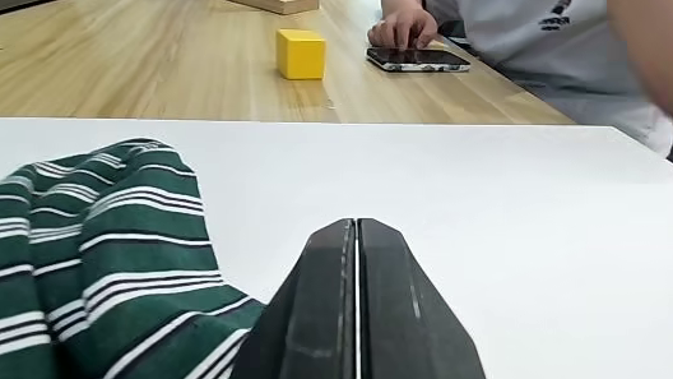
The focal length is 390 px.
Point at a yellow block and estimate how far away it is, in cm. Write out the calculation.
Location: (302, 52)
Edges: (277, 54), (325, 54)
Apparent size = 325 - 277 = 48 px
Actual size ≈ 5.1 cm
Depth = focal length · actual size / apparent size = 390 · 5.1 / 48 = 41.4 cm
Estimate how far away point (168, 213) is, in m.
0.167
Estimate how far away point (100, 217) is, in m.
0.151
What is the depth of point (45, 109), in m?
0.299
